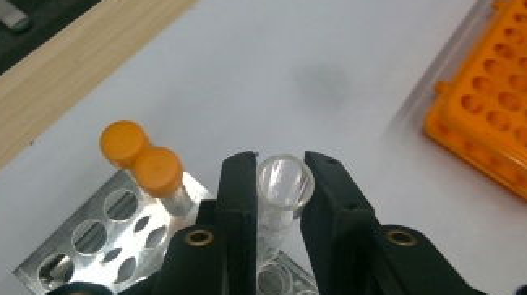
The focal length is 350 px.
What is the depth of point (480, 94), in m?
0.27
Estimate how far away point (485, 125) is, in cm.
26.1
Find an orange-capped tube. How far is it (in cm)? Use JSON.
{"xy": [159, 171], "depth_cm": 15.5}
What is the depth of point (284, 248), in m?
0.27
